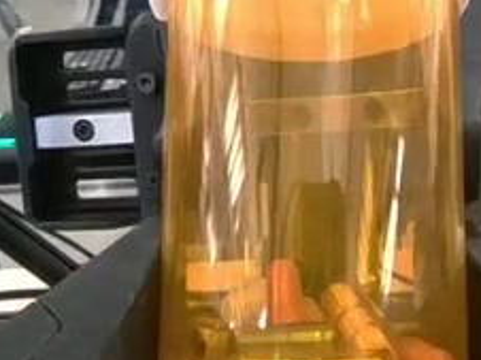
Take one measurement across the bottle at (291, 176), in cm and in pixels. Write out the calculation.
Actual span ≈ 3.9 cm
Edges: (164, 176), (460, 176)
Apparent span = 460 - 164 = 296 px
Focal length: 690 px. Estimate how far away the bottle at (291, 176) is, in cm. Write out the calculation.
Distance = focal length · actual span / apparent span = 690 · 3.9 / 296 = 9.1 cm
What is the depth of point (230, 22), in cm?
9.0
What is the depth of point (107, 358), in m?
0.068
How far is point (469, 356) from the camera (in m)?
0.086
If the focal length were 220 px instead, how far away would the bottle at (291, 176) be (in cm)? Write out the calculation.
Distance = focal length · actual span / apparent span = 220 · 3.9 / 296 = 2.9 cm
